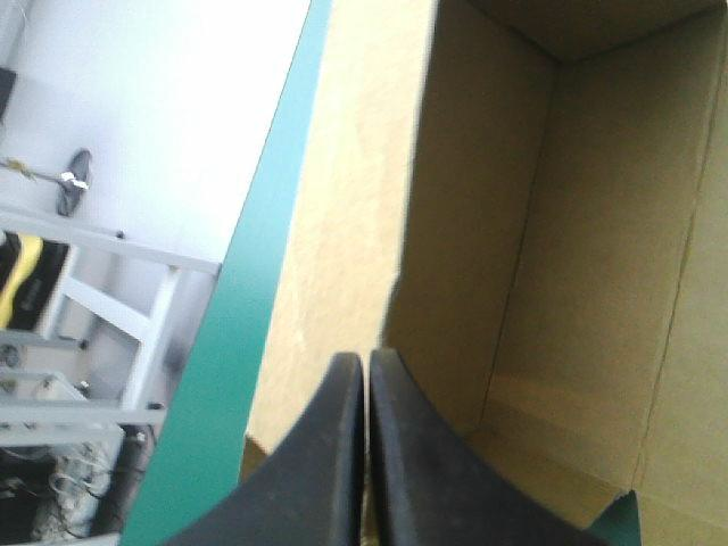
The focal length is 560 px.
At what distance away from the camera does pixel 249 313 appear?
0.611 metres

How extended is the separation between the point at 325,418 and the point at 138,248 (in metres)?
1.909

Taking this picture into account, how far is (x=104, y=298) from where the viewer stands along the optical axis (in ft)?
7.698

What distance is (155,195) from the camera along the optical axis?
2.638 meters

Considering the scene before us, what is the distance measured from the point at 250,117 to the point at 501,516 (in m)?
2.289

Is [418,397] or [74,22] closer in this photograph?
[418,397]

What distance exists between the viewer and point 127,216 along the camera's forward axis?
9.113 ft

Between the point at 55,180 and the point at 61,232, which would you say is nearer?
the point at 61,232

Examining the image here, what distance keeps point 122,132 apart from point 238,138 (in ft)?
3.906

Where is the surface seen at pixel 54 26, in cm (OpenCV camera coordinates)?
(-245.6, -175.7, 456.9)

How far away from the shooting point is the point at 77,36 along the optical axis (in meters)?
4.071

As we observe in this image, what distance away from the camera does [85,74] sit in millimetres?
3772

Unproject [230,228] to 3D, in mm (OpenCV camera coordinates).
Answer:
(-490, -64, 2132)

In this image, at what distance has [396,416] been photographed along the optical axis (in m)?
0.088

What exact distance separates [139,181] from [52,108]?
70.22 inches

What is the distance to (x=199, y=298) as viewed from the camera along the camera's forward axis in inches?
83.52

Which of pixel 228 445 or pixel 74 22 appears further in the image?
pixel 74 22

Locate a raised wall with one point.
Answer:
(455,228)
